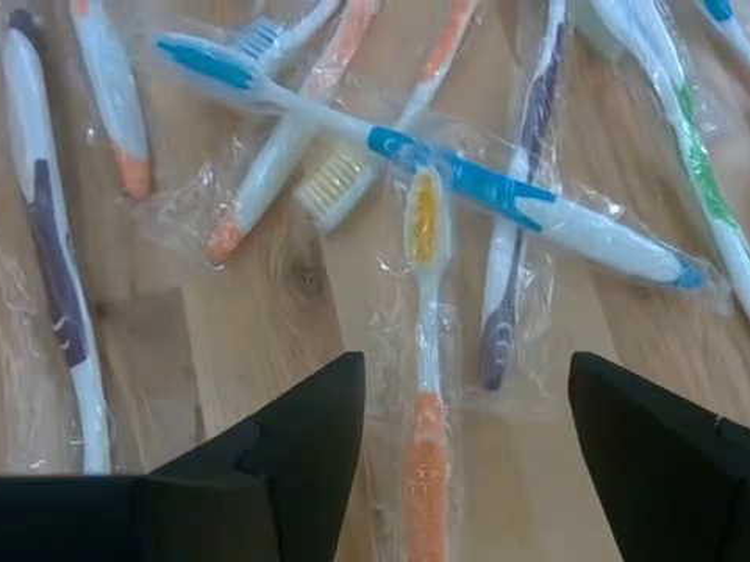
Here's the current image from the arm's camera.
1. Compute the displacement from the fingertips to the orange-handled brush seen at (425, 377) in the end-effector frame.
The orange-handled brush seen at (425, 377) is 1.2 cm to the left, 2.4 cm down and 4.0 cm forward.
